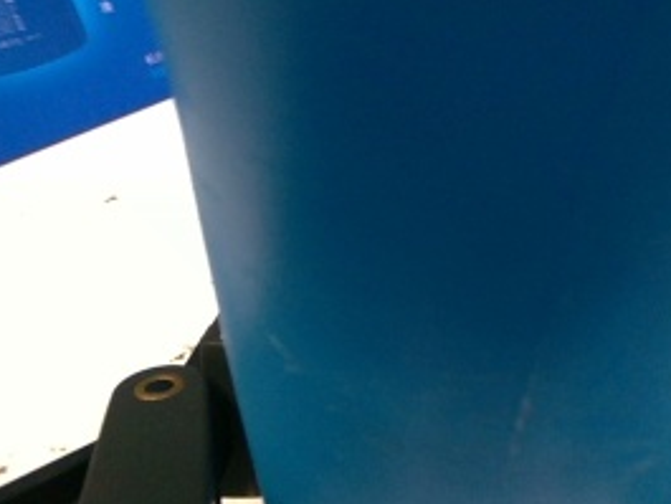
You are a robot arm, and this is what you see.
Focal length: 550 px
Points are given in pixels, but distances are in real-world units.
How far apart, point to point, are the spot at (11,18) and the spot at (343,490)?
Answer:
Approximately 31.6 cm.
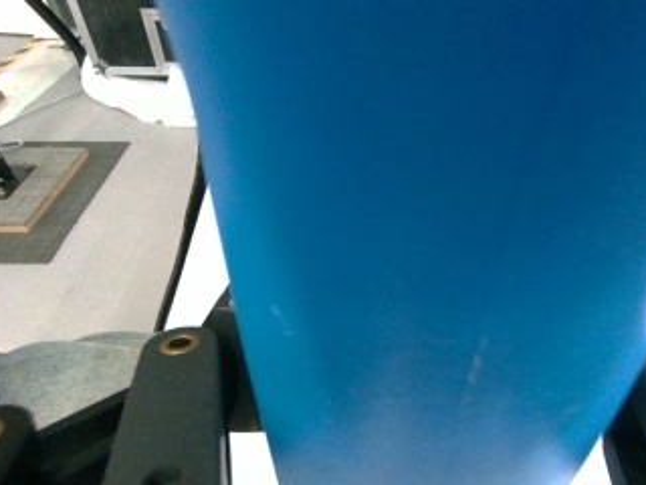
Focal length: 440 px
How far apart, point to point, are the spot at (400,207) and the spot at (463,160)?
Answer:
Approximately 0.7 cm.
